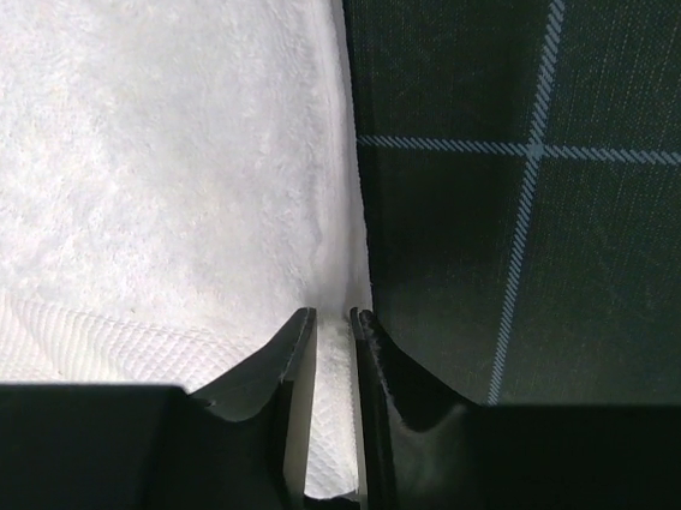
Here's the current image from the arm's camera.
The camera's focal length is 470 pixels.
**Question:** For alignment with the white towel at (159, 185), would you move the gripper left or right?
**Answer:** left

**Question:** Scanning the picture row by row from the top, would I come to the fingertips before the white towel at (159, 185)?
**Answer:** no

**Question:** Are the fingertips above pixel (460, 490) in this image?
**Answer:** yes

